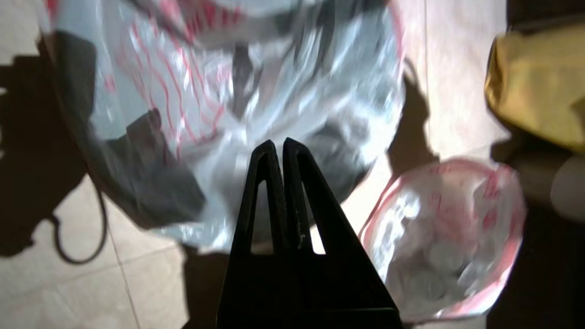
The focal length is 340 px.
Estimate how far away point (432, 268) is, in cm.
60.0
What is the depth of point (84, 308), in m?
0.493
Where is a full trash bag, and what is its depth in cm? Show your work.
Position in the image: (443, 235)
Endpoints: (428, 163), (465, 317)
Apparent span = sqrt((465 - 428)^2 + (317 - 163)^2) = 158 px
Real span: about 26.2 cm
Distance from the camera = focal length * real span / apparent span = 340 * 26.2 / 158 = 56.4 cm
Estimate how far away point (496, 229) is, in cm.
51.4
